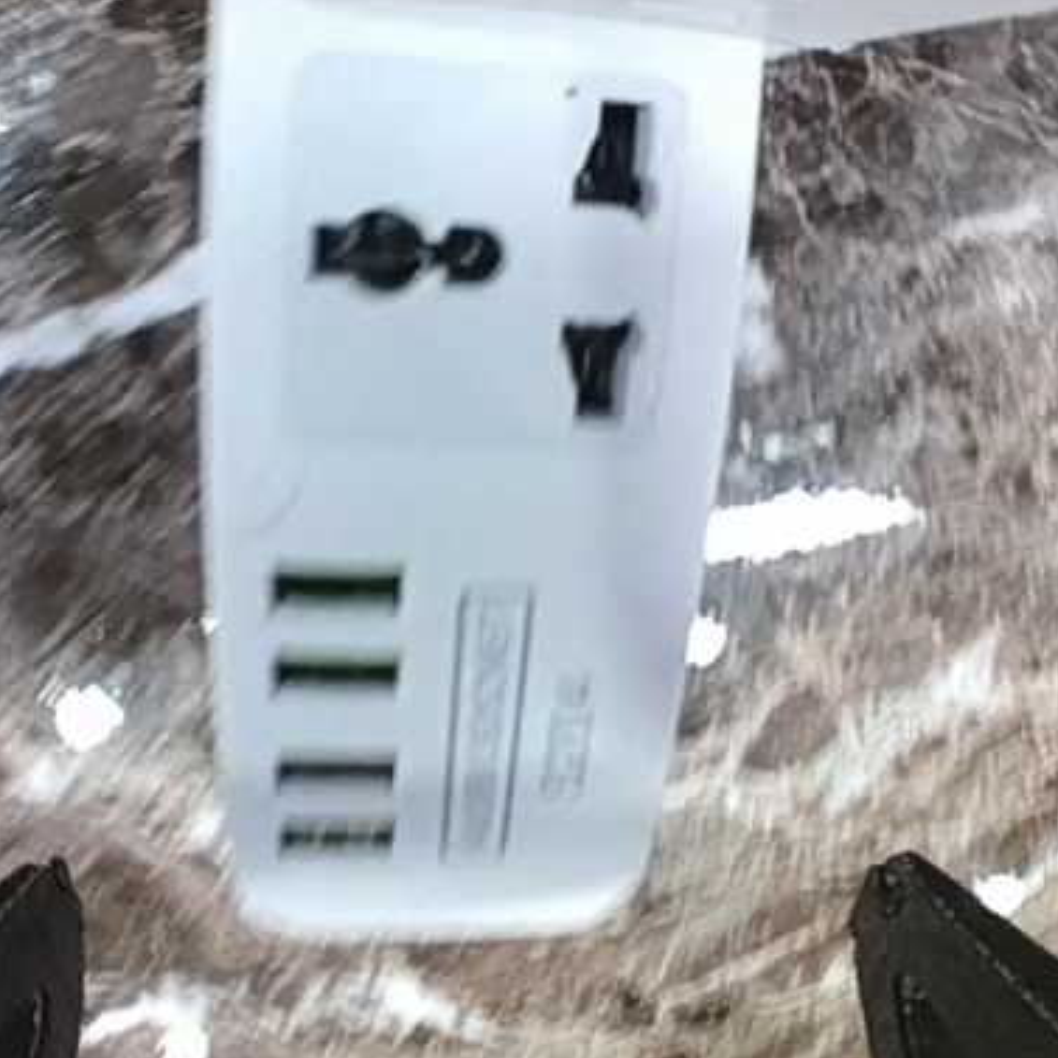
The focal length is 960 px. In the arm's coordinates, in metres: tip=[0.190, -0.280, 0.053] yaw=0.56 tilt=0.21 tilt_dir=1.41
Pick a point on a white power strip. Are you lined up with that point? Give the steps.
White power strip: at (478, 217)
Spot straight below the gripper: (471, 878)
Error right in the picture ≈ 0.001 m
Error up in the picture ≈ 0.071 m
Picture right, in the arm's axes = (cos(yaw), sin(yaw)) = (cos(0.56), sin(0.56)) = (0.847, 0.531)
Picture up, in the arm's axes = (-sin(yaw), cos(yaw)) = (-0.531, 0.847)
Move = error right × picture right + error up × picture up = 0.001 × (0.847, 0.531) + 0.071 × (-0.531, 0.847) = (-0.037, 0.061) m
New position = tip + move = (0.190, -0.280) + (-0.037, 0.061) = (0.153, -0.219) m
Length of the move = √((-0.037)² + 0.061²) = 0.071 m
Lined up (within 0.02 m)? 0.071 ≥ 0.02, so no
